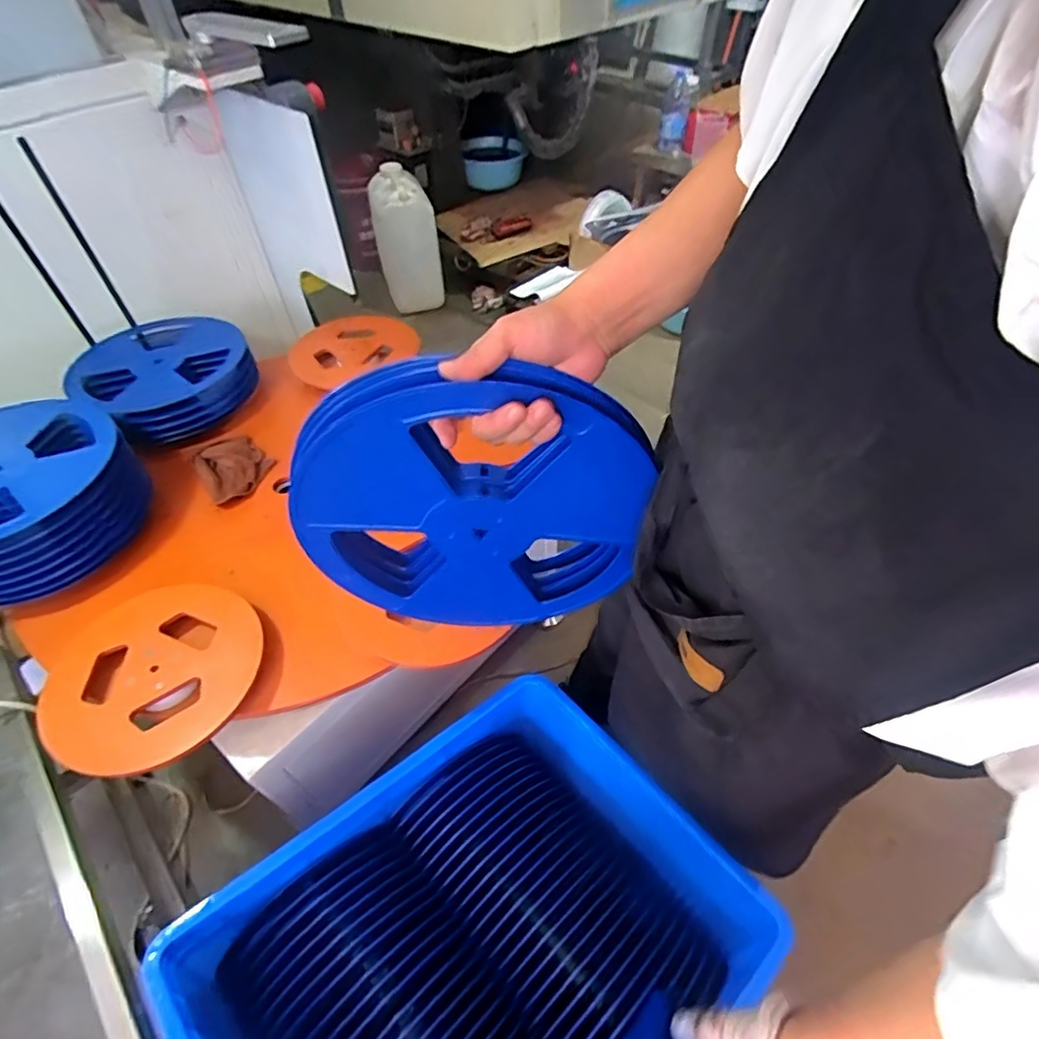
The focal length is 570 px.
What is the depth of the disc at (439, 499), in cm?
52.1
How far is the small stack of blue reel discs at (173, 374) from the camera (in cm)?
112.3
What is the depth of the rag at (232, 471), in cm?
102.6
